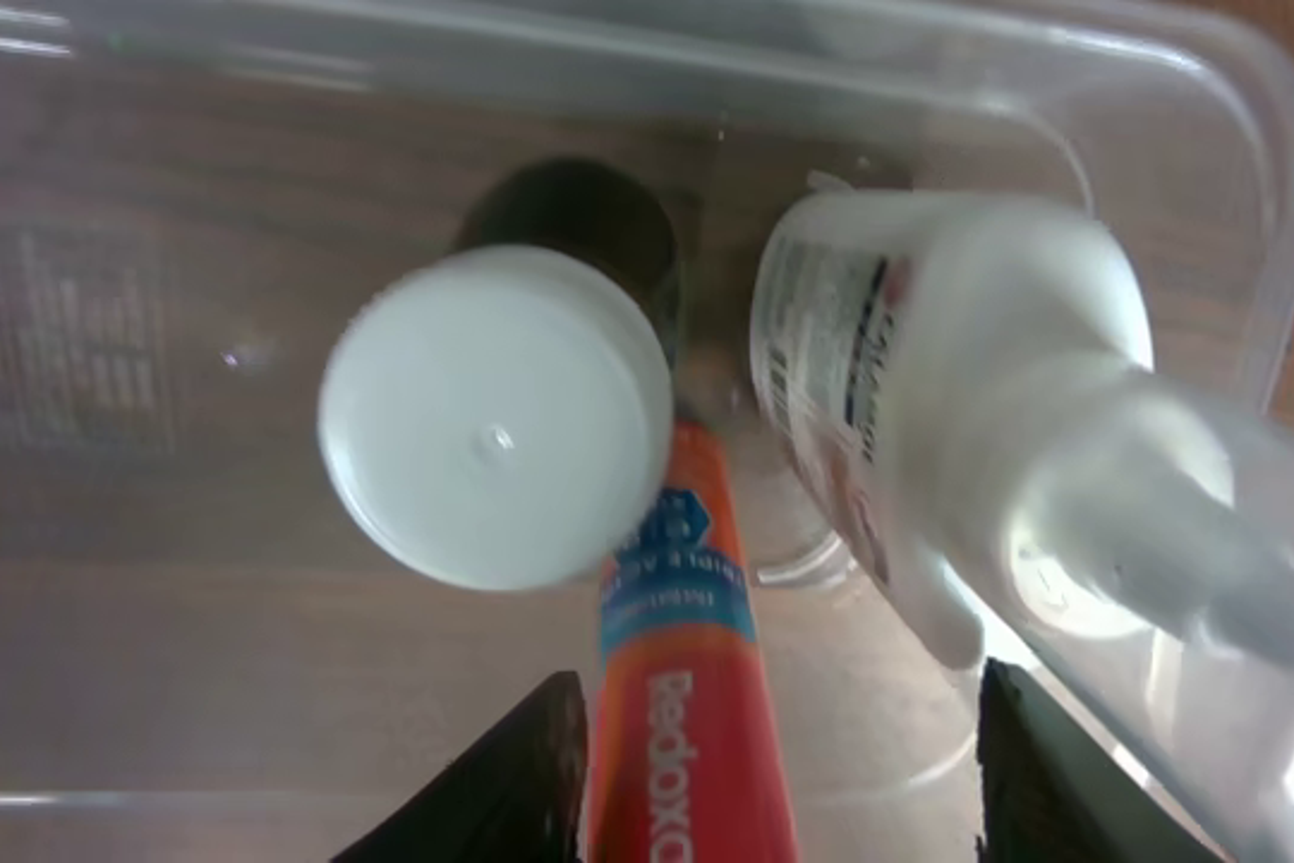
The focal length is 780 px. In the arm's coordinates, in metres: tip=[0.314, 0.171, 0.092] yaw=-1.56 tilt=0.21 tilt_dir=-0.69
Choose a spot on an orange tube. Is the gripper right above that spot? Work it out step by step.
Orange tube: pixel (691, 684)
Spot straight below the gripper: (750, 714)
Error right in the picture ≈ -0.007 m
Error up in the picture ≈ 0.003 m
Picture right, in the arm's axes = (cos(yaw), sin(yaw)) = (cos(-1.56), sin(-1.56)) = (0.011, -1.000)
Picture up, in the arm's axes = (-sin(yaw), cos(yaw)) = (1.000, 0.011)
Move = error right × picture right + error up × picture up = -0.007 × (0.011, -1.000) + 0.003 × (1.000, 0.011) = (0.003, 0.007) m
Goal = tip + move = (0.314, 0.171) + (0.003, 0.007) = (0.317, 0.178) m
Distance to move = √(0.003² + 0.007²) = 0.008 m
Lined up (within 0.02 m)? 0.008 < 0.02, so yes
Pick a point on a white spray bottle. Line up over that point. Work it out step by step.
White spray bottle: pixel (1000, 408)
Spot straight below the gripper: (750, 714)
Error right in the picture ≈ 0.024 m
Error up in the picture ≈ 0.040 m
Picture right, in the arm's axes = (cos(yaw), sin(yaw)) = (cos(-1.56), sin(-1.56)) = (0.011, -1.000)
Picture up, in the arm's axes = (-sin(yaw), cos(yaw)) = (1.000, 0.011)
Move = error right × picture right + error up × picture up = 0.024 × (0.011, -1.000) + 0.040 × (1.000, 0.011) = (0.040, -0.024) m
Goal = tip + move = (0.314, 0.171) + (0.040, -0.024) = (0.354, 0.147) m
Distance to move = √(0.040² + (-0.024)²) = 0.047 m
Lined up to begin with (within 0.02 m)? 0.047 ≥ 0.02, so no
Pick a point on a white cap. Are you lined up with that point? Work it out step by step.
White cap: pixel (499, 444)
Spot straight below the gripper: (750, 714)
Error right in the picture ≈ -0.024 m
Error up in the picture ≈ 0.039 m
Picture right, in the arm's axes = (cos(yaw), sin(yaw)) = (cos(-1.56), sin(-1.56)) = (0.011, -1.000)
Picture up, in the arm's axes = (-sin(yaw), cos(yaw)) = (1.000, 0.011)
Move = error right × picture right + error up × picture up = -0.024 × (0.011, -1.000) + 0.039 × (1.000, 0.011) = (0.039, 0.024) m
Goal = tip + move = (0.314, 0.171) + (0.039, 0.024) = (0.353, 0.195) m
Distance to move = √(0.039² + 0.024²) = 0.046 m
Lined up (within 0.02 m)? 0.046 ≥ 0.02, so no
